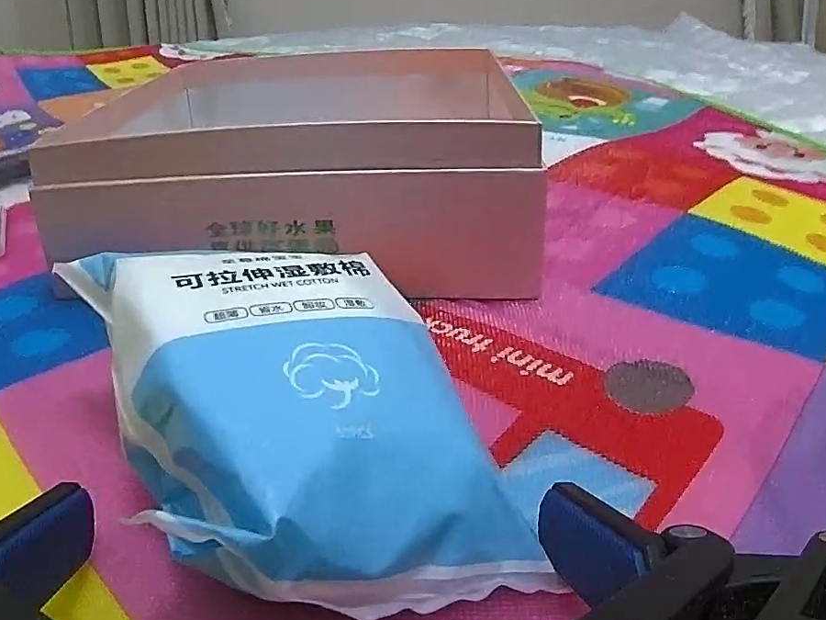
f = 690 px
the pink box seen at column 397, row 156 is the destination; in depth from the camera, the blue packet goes farther
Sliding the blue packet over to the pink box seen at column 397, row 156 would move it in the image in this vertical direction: up.
